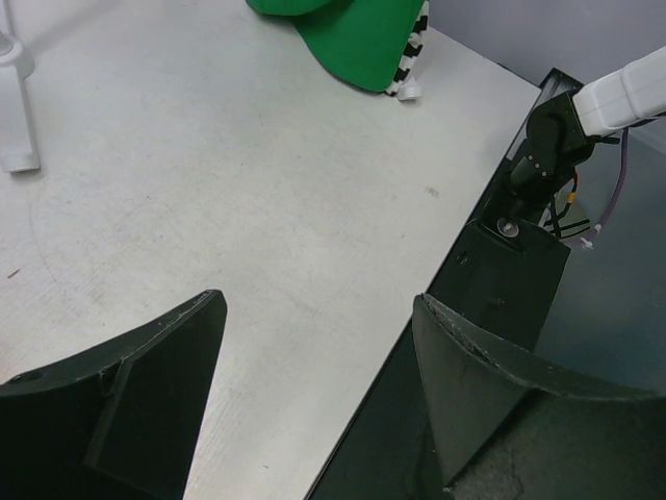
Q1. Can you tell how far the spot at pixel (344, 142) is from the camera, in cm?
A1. 54.9 cm

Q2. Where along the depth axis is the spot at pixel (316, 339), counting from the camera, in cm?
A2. 41.8 cm

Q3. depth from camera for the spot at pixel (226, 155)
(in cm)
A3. 50.3 cm

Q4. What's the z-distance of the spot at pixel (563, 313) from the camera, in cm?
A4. 48.9 cm

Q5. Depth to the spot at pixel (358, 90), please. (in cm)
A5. 60.3 cm

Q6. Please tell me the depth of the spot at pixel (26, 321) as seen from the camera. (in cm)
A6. 37.4 cm

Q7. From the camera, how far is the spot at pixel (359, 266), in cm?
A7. 46.6 cm

